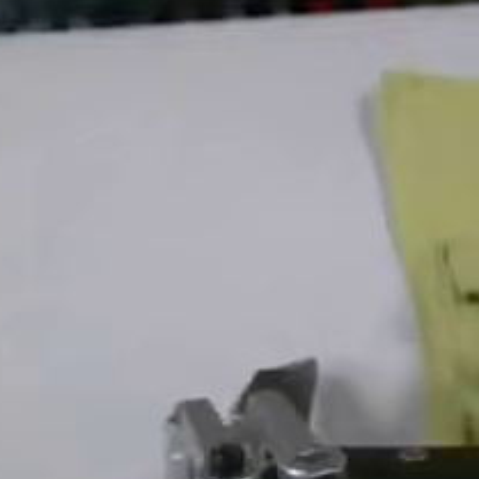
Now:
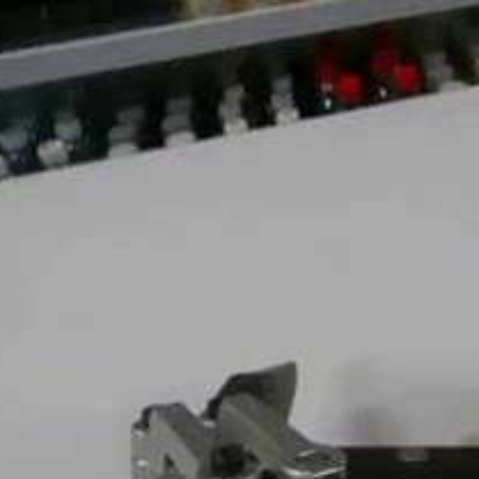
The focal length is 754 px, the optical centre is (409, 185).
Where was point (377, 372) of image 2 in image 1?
[266, 177]
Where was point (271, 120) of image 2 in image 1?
hidden
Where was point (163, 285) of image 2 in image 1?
[125, 113]
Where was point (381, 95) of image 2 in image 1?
hidden
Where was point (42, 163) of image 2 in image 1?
hidden
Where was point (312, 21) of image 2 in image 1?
out of view
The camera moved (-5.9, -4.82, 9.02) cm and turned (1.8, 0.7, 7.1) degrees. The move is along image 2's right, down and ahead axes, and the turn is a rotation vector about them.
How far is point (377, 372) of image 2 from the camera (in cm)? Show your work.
In image 1: (266, 177)
Lens distortion: small
Without the rotation = (266, 177) rotated by (-1.8, -0.7, -7.1) degrees = (258, 219)
Disparity in y = 219 - 372 = -153 px
Pixels from centre = 219 - 185 = 34 px
Depth = (focal length * move down - pixels from centre * move ahead) / disparity = (754 * (-4.82) - 34 * 9.02) / (-153) = (-3634.28 - 306.68) / (-153) = -3940.96 / (-153) = 25.8 cm
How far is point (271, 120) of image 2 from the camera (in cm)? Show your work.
In image 1: hidden, so can't triangulate
Estimated depth: about 100.9 cm
